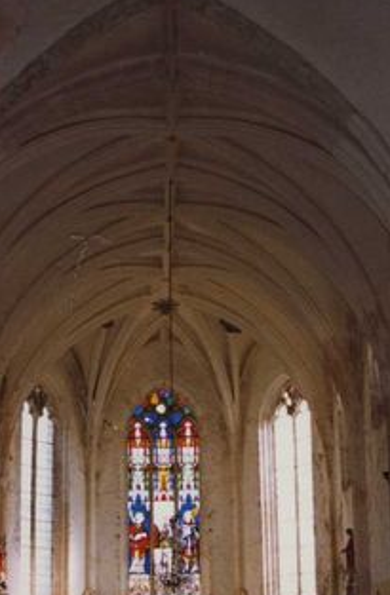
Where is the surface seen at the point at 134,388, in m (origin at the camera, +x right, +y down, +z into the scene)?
(-1.52, 2.28, 32.24)

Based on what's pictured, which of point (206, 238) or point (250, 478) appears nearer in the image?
point (206, 238)

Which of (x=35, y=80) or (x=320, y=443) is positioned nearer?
(x=35, y=80)

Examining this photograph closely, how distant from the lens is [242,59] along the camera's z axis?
17.1 metres

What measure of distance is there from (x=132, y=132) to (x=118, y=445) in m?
14.1

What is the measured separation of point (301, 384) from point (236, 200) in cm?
565

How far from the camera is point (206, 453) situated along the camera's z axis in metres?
31.8

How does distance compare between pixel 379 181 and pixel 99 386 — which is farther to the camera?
pixel 99 386

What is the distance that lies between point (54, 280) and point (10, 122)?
298 inches

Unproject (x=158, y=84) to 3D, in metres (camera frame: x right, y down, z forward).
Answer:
(-0.50, -2.94, 18.10)

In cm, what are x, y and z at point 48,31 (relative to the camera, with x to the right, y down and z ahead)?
(-178, -322, 1585)

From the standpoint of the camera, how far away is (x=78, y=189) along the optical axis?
2101cm

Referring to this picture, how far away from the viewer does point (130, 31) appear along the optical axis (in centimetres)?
1670

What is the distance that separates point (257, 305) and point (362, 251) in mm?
6764

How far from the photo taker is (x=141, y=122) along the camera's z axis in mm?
19020

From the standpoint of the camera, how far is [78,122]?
18492mm

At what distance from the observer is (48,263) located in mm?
23073

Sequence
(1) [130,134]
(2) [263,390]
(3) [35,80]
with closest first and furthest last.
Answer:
(3) [35,80] → (1) [130,134] → (2) [263,390]

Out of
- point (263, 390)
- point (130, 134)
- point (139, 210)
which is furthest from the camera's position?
point (263, 390)

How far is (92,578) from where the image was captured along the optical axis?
101 ft

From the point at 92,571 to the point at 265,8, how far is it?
1829 centimetres

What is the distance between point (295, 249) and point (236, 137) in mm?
2961

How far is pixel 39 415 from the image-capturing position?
2982 cm
